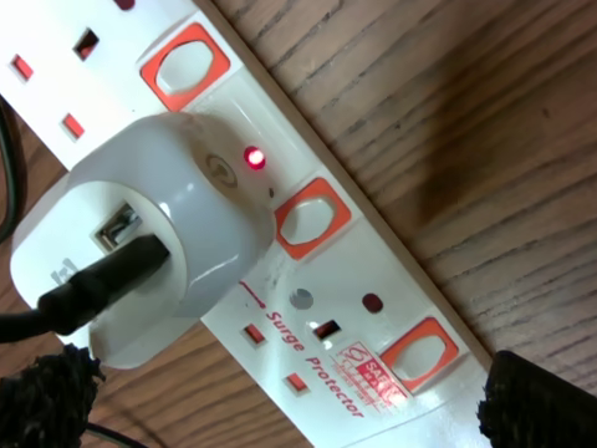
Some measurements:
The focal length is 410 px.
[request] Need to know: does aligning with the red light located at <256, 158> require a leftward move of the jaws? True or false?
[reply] true
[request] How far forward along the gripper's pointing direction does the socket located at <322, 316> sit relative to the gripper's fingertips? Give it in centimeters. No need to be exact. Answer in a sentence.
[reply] To be level with the socket located at <322, 316>, the gripper must still advance 3 cm.
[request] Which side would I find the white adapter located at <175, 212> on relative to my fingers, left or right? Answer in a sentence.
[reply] The white adapter located at <175, 212> lies to the gripper's left.
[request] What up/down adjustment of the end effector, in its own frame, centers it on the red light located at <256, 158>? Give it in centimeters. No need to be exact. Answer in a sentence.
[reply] The up/down offset of the red light located at <256, 158> from the tool axis, in the tool frame, is 4 cm up.
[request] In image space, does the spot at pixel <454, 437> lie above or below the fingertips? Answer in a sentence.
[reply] In the picture, the spot at pixel <454, 437> is below the fingertips.
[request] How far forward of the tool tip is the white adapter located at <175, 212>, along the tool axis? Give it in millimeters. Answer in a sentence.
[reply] The white adapter located at <175, 212> lies ahead of the gripper tips, along the gripper axis, by 8 mm.
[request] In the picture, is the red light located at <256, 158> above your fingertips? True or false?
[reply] True.
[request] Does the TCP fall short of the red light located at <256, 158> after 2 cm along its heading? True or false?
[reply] true
